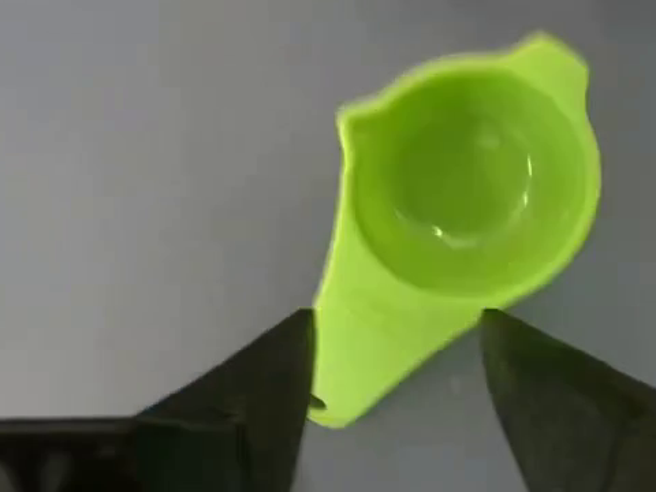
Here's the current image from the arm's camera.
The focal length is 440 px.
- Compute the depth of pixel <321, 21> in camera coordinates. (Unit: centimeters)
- about 15.0 cm
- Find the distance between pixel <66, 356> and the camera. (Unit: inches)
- about 7.4 in
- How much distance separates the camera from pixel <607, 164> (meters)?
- about 0.134 m
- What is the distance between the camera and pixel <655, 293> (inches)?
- about 5.3 in
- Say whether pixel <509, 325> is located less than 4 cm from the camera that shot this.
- no
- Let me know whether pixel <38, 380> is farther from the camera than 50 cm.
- no
